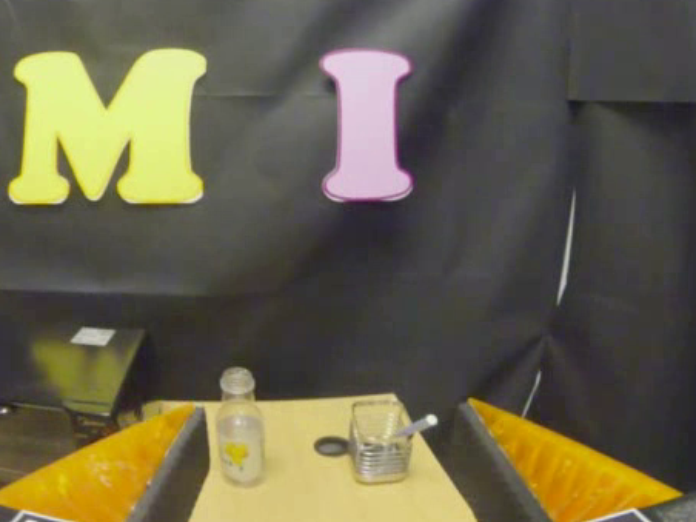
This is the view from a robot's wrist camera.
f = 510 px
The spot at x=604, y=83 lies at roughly 0.794 m from the camera.
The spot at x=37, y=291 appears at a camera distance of 0.732 m.
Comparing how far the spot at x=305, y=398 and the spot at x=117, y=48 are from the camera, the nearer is the spot at x=117, y=48.
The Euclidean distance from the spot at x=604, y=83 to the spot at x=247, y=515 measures 0.983 m.
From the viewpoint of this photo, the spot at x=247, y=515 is 0.506 m away.
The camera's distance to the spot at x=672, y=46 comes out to 0.630 m.
